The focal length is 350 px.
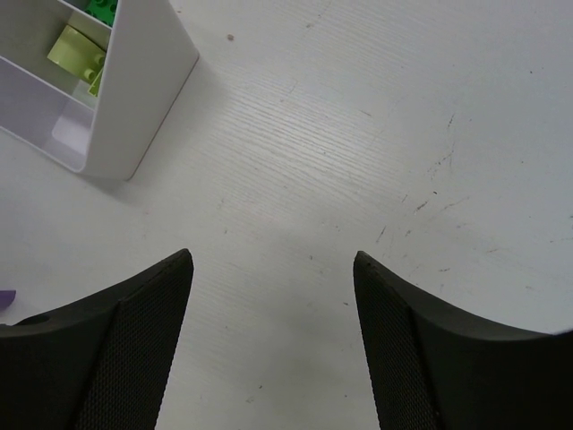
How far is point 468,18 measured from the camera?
0.311 meters

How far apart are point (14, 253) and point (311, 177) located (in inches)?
11.56

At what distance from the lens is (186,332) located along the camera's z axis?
0.325m

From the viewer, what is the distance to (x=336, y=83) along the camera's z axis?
0.318 meters

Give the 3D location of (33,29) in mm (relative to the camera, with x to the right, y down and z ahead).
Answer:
(-193, -146, 265)

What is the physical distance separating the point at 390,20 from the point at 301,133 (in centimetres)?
13.1

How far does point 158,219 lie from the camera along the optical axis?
0.327 metres

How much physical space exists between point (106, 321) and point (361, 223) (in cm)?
26.1

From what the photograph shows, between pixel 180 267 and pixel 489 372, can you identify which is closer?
pixel 489 372

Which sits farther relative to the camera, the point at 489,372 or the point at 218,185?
the point at 218,185

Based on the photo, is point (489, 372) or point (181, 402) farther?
point (181, 402)

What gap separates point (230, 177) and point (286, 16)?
6.20 inches

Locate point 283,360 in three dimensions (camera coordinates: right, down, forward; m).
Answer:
(-0.003, 0.128, 0.319)

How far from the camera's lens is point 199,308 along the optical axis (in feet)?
1.063

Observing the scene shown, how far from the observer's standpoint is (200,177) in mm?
325

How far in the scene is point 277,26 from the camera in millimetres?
322

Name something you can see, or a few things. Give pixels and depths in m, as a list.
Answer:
- table [358, 135]: 0.317 m

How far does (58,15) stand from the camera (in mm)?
268
